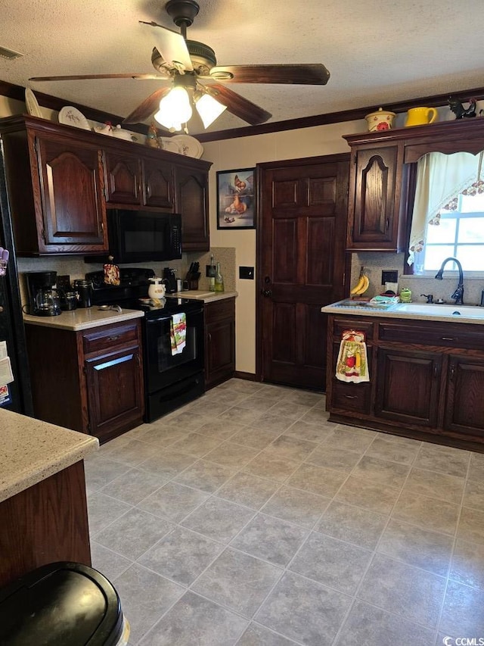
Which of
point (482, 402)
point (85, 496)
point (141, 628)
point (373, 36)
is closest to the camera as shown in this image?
point (85, 496)

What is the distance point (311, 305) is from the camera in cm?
391

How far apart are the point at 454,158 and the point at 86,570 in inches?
130

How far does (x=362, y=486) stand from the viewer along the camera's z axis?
96.0 inches

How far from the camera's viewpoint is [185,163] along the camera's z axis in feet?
12.7

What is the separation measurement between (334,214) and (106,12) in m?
2.30

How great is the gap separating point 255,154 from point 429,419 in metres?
2.75

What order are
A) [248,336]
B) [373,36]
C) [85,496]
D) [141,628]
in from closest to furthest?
[85,496], [141,628], [373,36], [248,336]

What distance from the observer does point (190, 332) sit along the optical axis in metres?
3.68

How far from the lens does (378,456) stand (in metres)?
2.79

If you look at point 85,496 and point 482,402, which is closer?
point 85,496

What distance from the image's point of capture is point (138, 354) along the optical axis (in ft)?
10.4

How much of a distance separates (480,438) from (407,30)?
2464 mm

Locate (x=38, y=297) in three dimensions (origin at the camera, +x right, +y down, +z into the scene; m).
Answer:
(-1.40, -0.18, 2.90)

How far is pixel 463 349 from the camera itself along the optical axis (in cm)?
275

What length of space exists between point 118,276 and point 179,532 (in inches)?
80.1

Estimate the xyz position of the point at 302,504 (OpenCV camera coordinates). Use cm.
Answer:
(33, 99, 229)

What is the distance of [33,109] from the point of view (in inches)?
109

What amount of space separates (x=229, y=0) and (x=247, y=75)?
0.35 metres

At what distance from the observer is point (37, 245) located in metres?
2.72

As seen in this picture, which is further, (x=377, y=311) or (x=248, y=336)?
(x=248, y=336)

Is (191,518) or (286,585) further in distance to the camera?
(191,518)

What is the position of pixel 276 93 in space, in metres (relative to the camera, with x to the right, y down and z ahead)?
(0.25, -1.66, 3.05)
